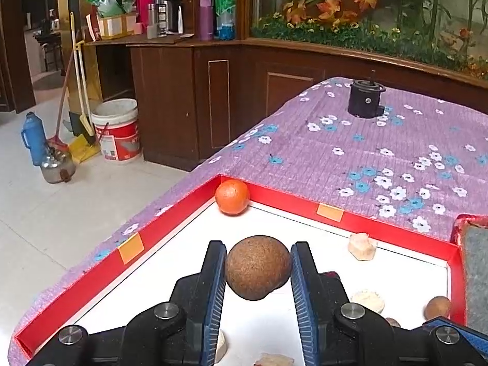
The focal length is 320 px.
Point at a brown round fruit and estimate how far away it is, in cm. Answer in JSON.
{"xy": [258, 267], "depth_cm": 10.5}
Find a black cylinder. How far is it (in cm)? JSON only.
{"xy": [366, 98], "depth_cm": 55.8}
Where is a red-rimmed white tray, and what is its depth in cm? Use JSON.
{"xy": [137, 247], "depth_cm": 24.7}
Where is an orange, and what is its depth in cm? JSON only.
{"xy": [232, 197], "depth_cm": 30.9}
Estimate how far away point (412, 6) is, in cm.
114.9
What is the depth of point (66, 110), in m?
2.241
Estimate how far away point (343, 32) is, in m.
1.317
